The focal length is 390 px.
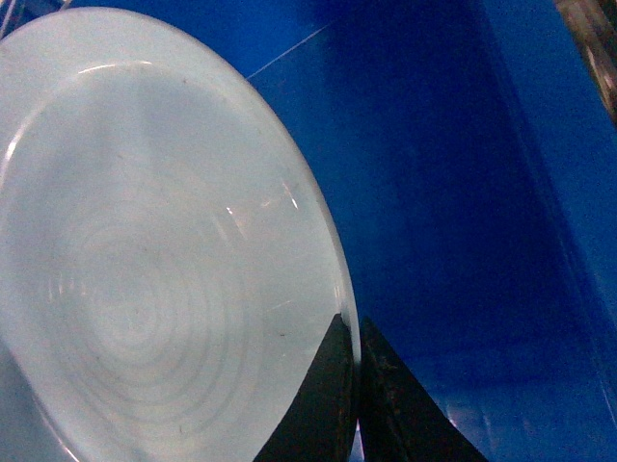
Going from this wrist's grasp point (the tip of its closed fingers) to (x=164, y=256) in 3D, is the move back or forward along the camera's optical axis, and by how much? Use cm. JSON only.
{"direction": "forward", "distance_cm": 2.7}

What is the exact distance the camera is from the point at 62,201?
14.2cm

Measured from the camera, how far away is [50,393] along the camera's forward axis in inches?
6.15

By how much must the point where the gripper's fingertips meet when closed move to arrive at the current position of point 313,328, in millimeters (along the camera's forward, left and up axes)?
(2, 9, -1)

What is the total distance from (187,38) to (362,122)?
0.806 feet

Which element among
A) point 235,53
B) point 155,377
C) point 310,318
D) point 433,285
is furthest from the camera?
point 235,53

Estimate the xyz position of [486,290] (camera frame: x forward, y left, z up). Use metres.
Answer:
(0.254, -0.113, -0.034)

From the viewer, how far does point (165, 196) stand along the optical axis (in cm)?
12.6

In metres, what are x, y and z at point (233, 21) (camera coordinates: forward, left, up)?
(0.360, 0.074, 0.204)

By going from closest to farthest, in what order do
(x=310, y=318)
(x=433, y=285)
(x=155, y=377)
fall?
1. (x=310, y=318)
2. (x=155, y=377)
3. (x=433, y=285)

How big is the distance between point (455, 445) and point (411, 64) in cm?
30.8

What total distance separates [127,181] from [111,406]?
3.35 inches

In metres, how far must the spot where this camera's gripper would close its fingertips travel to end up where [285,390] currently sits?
0.03

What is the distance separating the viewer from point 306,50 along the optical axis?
372 millimetres

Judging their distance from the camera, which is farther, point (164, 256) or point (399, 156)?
point (399, 156)

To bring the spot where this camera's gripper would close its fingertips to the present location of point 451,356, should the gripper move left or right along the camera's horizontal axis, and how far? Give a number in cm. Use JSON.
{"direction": "right", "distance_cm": 8.4}

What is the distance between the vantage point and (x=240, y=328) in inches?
4.74

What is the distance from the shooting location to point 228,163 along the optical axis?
0.11 m

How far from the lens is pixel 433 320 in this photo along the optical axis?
0.884ft

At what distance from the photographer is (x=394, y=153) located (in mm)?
308

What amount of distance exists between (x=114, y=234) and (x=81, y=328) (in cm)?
4.2

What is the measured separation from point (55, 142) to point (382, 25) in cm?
28.5

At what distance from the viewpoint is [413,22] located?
0.31 metres

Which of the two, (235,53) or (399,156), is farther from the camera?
(235,53)

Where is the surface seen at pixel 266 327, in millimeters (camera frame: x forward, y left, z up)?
(117, 14, -27)

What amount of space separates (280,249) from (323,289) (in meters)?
0.02

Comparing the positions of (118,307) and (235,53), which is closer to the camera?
(118,307)
